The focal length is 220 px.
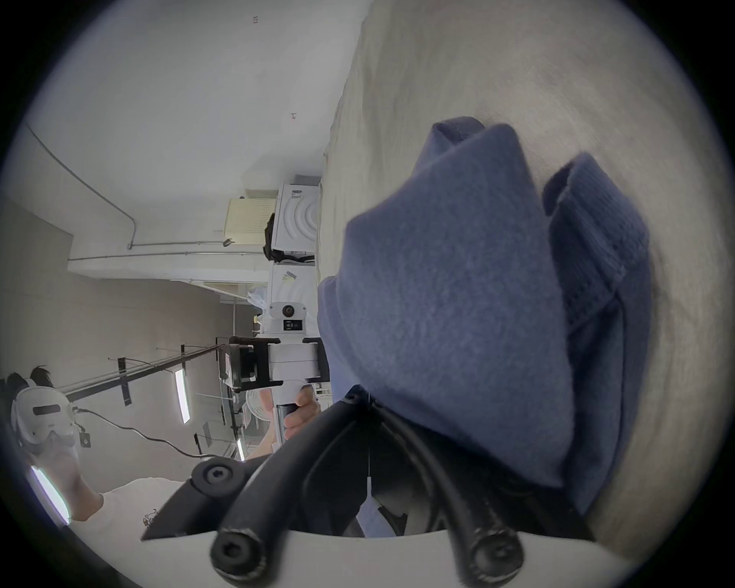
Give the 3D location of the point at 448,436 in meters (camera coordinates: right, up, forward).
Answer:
(0.029, -0.051, 0.064)

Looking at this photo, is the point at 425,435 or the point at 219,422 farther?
the point at 219,422

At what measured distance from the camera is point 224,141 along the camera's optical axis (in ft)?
3.32

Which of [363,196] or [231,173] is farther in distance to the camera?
[231,173]

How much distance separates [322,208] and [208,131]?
3.278 ft

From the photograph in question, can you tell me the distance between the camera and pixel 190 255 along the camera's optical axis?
2.01 metres

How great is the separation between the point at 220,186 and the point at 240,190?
20.4cm

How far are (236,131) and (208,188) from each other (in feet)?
2.72

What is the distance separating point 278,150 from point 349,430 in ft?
5.53

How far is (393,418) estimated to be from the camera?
7.7 cm

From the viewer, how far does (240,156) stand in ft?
3.96

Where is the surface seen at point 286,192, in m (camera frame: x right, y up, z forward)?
(-0.611, 0.772, 1.470)

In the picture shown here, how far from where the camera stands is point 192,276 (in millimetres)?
2194

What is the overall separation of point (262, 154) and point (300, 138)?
0.34m

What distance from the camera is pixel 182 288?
303.6 centimetres

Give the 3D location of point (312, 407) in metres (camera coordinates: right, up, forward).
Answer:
(-0.071, -0.148, 0.256)

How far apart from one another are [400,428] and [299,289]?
56.34 inches

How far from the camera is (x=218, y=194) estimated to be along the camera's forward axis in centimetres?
163.3

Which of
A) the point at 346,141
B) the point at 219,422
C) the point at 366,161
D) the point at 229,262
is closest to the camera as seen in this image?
the point at 366,161

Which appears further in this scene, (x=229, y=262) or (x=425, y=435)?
(x=229, y=262)

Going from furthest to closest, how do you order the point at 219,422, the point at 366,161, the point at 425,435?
the point at 219,422
the point at 366,161
the point at 425,435

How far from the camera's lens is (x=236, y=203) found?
1580mm

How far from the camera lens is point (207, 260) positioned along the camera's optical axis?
6.765 ft
